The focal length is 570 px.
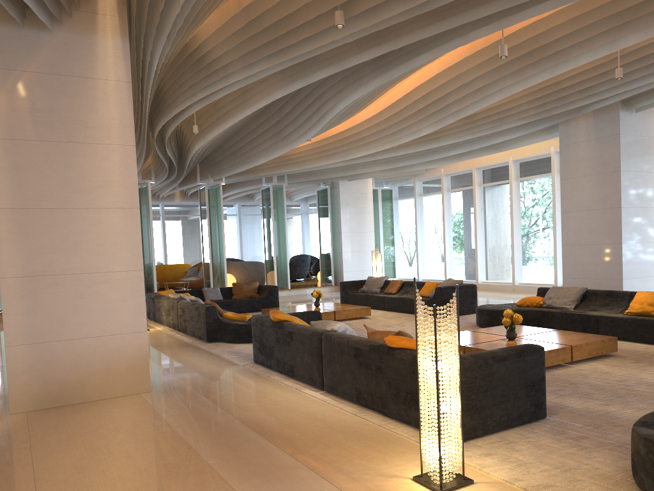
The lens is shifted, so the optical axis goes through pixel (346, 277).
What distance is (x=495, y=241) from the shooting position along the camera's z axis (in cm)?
1596

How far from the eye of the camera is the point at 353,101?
868 cm

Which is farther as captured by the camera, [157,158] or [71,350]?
[157,158]

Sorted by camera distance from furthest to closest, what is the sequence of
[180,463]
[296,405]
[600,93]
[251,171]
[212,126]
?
[251,171], [212,126], [600,93], [296,405], [180,463]

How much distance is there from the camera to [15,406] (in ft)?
17.1

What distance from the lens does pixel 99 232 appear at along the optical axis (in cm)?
553

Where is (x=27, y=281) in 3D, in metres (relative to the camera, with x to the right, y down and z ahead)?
(-2.95, 0.03, 5.23)

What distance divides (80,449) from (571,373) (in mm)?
4524

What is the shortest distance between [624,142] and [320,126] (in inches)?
207

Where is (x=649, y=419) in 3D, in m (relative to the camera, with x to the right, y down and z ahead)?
(1.75, 0.82, 3.28)

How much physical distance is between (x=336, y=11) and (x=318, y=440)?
3.93 meters

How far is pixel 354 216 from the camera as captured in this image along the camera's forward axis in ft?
59.8

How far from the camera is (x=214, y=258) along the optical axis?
668 inches

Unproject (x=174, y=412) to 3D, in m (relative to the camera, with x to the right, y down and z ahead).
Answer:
(-1.53, 1.19, 5.03)

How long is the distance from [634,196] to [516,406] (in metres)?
7.37

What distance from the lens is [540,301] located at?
8.88m

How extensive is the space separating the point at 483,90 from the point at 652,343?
4.34 meters

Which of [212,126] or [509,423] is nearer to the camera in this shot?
[509,423]

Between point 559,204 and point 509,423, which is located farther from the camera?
point 559,204

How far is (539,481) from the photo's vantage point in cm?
321

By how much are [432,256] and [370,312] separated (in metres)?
7.94

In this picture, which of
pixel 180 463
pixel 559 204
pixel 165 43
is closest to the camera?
pixel 180 463

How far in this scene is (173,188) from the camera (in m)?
19.0
